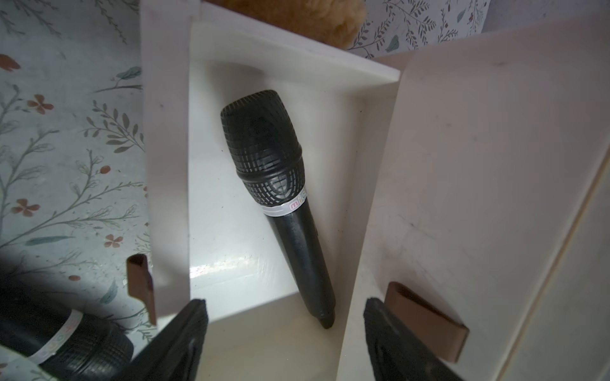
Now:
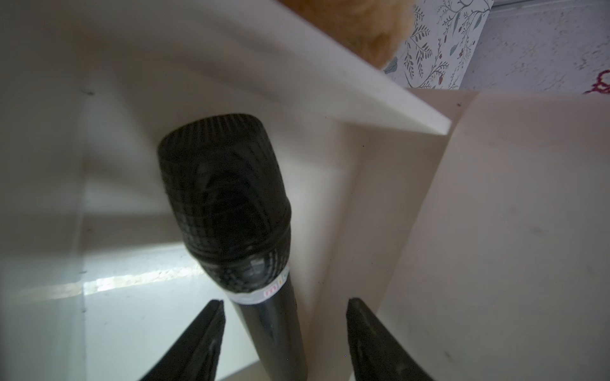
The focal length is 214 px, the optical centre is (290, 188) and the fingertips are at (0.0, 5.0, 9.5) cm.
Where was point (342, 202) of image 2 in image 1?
[349, 155]
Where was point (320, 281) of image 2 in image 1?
[339, 229]
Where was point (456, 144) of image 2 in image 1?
[404, 85]
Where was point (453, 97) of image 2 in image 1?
[405, 56]
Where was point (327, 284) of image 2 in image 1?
[345, 232]
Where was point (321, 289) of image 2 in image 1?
[341, 237]
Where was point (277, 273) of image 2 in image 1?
[297, 190]
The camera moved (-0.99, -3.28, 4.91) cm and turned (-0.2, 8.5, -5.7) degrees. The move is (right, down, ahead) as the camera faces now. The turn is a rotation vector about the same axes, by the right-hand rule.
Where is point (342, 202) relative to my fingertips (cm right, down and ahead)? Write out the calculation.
Match in image 1: (349, 155)
Lens distortion: small, but non-square pixels can throw off triangulation
Depth by eye ≈ 14.2 cm
Right of the camera = (x - centre x) · depth / focal length = (342 - 290) · 14.2 / 214 = 3.5 cm
Down from the camera = (y - centre y) · depth / focal length = (202 - 188) · 14.2 / 214 = 0.9 cm
From the fingertips = (right, down, depth) - fingertips = (3.5, 0.9, 14.2) - (0.0, 5.0, 9.5) = (3.5, -4.1, 4.7) cm
If I closed now, would that point be between the fingertips? no
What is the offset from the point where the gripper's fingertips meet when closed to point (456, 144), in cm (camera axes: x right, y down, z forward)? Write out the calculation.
Match in image 1: (404, 85)
Lens distortion: small
Without the rotation = (404, 85) rotated by (0.2, -8.5, 5.7) degrees = (375, 101)
Disparity in x = 375 - 456 = -81 px
Pixels from centre = 375 - 290 = 85 px
Depth = (focal length · move right - pixels from centre · move ahead) / disparity = (214 · (-0.99) - 85 · 4.91) / (-81) = (-211.86 - 417.35) / (-81) = -629.21 / (-81) = 7.8 cm
Right of the camera = (x - centre x) · depth / focal length = (456 - 290) · 7.8 / 214 = 6.1 cm
Down from the camera = (y - centre y) · depth / focal length = (144 - 188) · 7.8 / 214 = -1.6 cm
From the fingertips = (right, down, depth) - fingertips = (6.1, -1.6, 7.8) - (0.0, 5.0, 9.5) = (6.1, -6.6, -1.7) cm
If I closed now, would that point be between the fingertips? no
